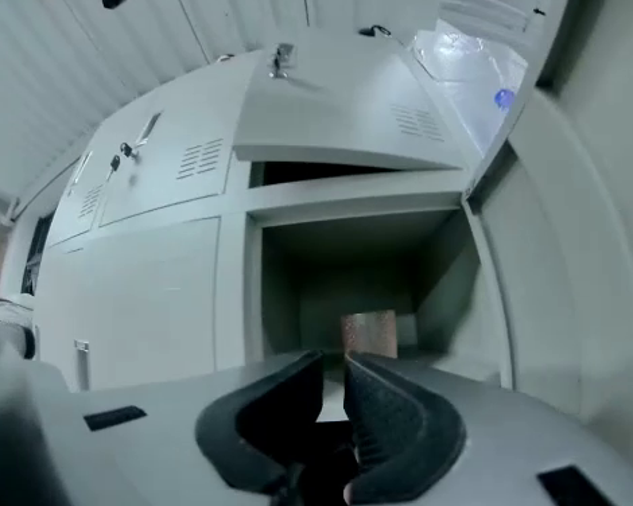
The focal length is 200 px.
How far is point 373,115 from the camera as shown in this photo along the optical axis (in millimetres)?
201

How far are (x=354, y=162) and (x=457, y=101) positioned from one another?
0.253m

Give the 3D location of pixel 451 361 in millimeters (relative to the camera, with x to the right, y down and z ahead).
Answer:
(231, 190, 284)

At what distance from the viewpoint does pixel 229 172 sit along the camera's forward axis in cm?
23.2

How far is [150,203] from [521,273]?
0.427 metres

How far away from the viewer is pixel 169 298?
0.622 ft

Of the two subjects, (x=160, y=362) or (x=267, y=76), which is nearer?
(x=160, y=362)

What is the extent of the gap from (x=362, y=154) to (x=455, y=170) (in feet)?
0.383

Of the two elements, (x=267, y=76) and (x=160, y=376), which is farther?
(x=267, y=76)

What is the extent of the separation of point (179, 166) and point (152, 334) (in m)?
0.224

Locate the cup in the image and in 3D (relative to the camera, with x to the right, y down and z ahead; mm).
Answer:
(369,331), at (65, 98, 237)

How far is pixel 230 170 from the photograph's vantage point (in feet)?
0.765

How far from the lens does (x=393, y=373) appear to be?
75 mm

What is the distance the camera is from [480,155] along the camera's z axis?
205 millimetres

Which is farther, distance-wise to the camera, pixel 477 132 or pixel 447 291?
pixel 447 291

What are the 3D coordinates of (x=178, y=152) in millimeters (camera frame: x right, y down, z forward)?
(-214, -152, 264)

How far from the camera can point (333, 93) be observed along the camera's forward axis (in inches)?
8.11

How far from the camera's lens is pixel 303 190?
0.210 meters
